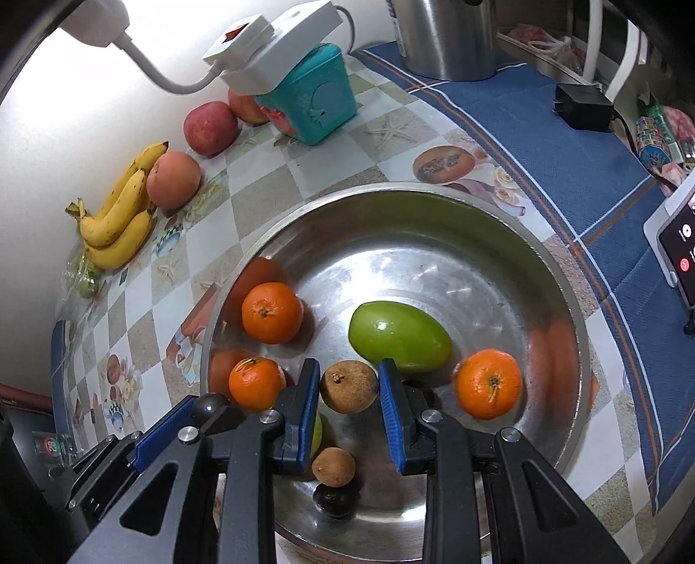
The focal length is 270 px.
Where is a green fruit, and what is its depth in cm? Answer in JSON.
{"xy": [385, 329], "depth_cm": 13.1}
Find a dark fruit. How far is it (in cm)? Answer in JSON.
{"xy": [336, 502], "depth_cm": 12.2}
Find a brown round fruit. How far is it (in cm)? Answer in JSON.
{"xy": [334, 467], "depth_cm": 12.8}
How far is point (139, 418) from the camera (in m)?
0.212
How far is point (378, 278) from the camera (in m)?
0.173
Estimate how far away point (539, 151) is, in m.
0.161
